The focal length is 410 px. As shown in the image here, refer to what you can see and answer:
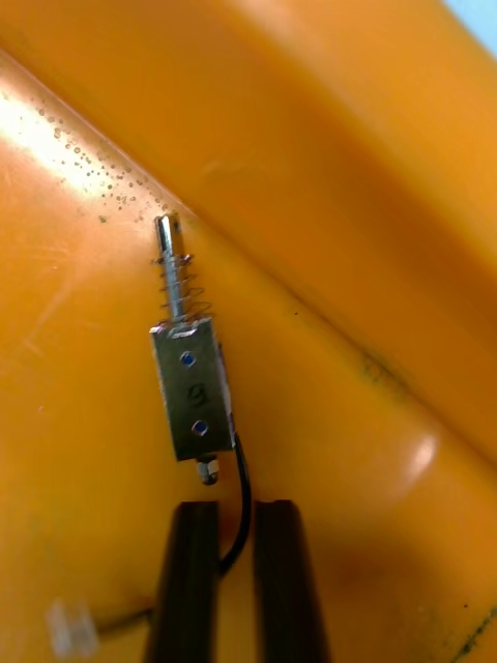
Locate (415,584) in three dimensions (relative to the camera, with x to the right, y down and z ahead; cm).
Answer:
(5.2, 7.7, 11.7)

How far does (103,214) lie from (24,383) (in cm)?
4.5

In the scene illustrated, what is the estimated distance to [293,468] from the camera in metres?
0.11

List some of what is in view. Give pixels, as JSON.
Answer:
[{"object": "small clear plug", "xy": [69, 625]}]

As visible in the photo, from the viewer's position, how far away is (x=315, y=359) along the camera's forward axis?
0.357ft

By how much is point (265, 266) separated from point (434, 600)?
10.9 centimetres

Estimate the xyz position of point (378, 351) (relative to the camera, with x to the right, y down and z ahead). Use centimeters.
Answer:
(3.6, 0.8, 10.5)

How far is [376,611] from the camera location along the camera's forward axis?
0.12m

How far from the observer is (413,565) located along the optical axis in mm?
117

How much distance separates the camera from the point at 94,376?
10.1 centimetres

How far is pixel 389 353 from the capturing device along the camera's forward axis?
10.2 centimetres

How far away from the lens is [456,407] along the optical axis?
105mm

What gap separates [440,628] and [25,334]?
14.3 cm

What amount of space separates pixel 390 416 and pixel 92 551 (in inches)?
3.42

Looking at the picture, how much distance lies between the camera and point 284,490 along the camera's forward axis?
0.360 feet
